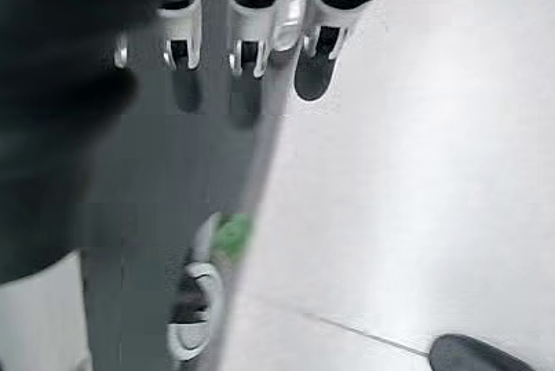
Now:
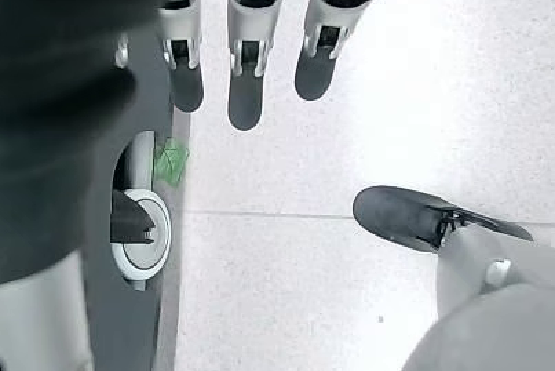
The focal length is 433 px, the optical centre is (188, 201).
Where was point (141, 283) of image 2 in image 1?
[183, 363]
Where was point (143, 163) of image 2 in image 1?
[208, 237]
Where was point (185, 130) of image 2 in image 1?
[251, 207]
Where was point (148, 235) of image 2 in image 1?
[200, 314]
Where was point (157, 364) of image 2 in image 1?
out of view
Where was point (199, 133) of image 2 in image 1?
[265, 213]
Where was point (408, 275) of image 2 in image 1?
out of view
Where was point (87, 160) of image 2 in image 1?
on the gripper
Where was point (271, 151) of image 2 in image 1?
[343, 253]
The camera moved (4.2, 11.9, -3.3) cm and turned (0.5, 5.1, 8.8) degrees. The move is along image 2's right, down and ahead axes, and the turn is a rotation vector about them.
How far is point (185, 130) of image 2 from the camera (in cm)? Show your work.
Match in image 1: (251, 207)
Lens distortion: small
With the camera's turn undone = (251, 207) rotated by (-0.5, -5.1, -8.8) degrees = (213, 204)
Disparity in y = 204 - 130 = 74 px
Pixels from centre = 204 - 201 = 3 px
Depth = (focal length * move down - pixels from centre * move ahead) / disparity = (433 * 11.9 - 3 * (-3.3)) / 74 = (5152.7 - (-9.9)) / 74 = 5162.6 / 74 = 69.8 cm
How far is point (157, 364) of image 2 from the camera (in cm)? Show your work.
Match in image 1: out of view, so can't triangulate
Depth by eye ~ 68.9 cm
